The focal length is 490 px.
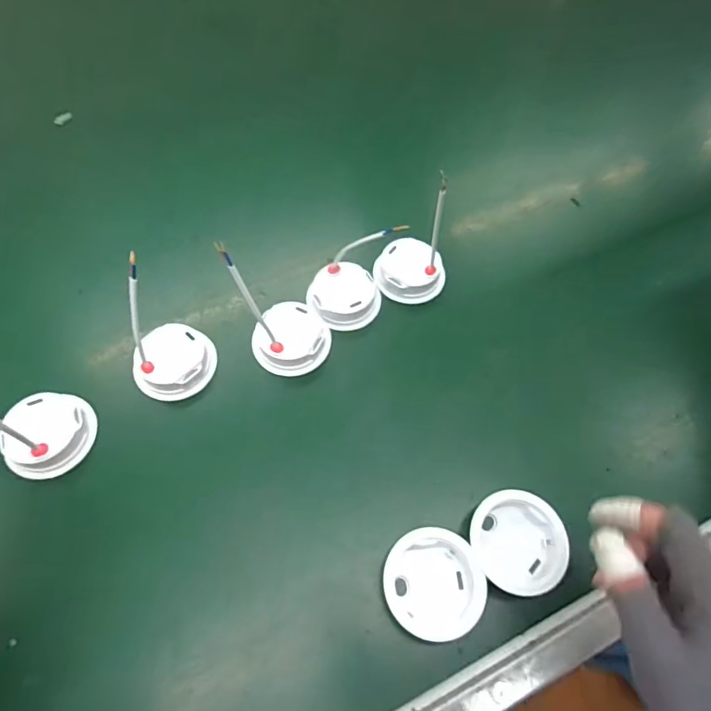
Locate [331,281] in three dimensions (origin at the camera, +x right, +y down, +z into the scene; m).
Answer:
(-0.024, -0.072, 0.478)

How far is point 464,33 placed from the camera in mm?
657

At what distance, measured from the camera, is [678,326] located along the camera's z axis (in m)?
0.507

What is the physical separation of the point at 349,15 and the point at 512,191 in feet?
1.103

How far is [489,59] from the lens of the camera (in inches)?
25.69

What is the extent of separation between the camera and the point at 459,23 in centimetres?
65.6

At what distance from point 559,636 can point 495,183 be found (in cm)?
50.8

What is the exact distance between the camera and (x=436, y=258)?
498 mm

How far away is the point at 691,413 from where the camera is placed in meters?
0.487

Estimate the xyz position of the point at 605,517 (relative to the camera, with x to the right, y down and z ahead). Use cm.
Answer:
(14.8, 9.6, 29.1)

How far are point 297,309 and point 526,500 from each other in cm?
25.8

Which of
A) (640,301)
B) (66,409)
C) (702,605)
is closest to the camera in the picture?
(702,605)

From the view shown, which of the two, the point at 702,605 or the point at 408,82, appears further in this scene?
the point at 408,82

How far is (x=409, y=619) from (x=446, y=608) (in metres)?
0.031

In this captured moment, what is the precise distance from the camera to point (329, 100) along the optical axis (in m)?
0.678

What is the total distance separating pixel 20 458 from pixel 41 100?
92.6cm

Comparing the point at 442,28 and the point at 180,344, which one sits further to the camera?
the point at 442,28

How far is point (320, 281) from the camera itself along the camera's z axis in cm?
48.1

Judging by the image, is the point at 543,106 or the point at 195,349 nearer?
the point at 195,349

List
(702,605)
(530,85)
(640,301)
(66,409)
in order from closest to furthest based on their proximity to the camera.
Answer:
(702,605)
(66,409)
(640,301)
(530,85)

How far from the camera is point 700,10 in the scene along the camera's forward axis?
4.095ft

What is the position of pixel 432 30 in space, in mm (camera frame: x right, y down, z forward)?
(104, -438, 665)

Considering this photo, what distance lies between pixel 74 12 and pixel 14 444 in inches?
34.74
